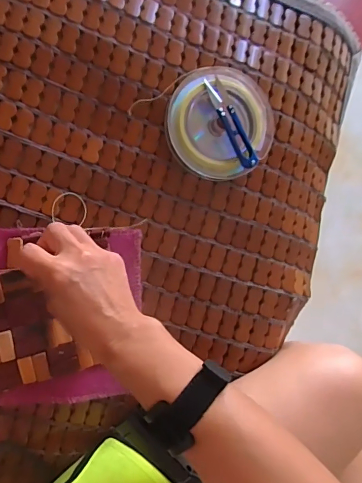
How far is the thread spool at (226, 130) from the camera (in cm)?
43.2
